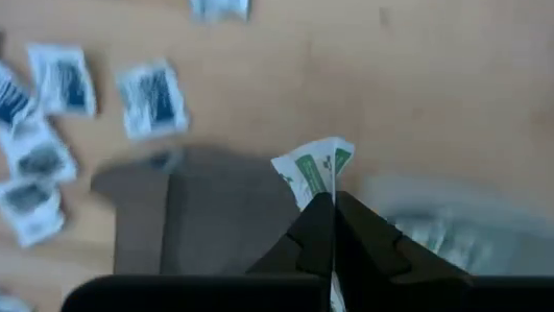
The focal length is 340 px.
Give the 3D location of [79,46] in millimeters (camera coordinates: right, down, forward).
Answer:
(-139, -78, 244)

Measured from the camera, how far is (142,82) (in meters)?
0.24

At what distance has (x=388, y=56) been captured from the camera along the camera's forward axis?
21.9cm

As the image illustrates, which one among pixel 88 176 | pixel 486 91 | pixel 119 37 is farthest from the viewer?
pixel 88 176

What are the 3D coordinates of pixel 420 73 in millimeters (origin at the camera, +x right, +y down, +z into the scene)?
(97, -55, 219)

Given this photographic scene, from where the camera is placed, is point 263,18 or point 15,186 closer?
point 263,18

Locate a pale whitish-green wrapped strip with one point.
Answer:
(316, 169)

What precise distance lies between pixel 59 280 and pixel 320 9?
30.3cm

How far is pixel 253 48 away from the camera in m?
0.23

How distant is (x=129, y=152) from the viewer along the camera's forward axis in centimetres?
26.0

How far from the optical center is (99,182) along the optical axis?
269mm

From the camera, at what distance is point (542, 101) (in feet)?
0.70

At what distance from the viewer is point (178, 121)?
0.25 m

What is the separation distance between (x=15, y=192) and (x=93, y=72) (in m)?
0.12

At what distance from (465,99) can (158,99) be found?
8.41 inches

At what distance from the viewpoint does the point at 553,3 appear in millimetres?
198

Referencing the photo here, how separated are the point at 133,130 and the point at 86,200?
7.3 centimetres

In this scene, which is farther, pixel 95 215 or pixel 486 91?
pixel 95 215
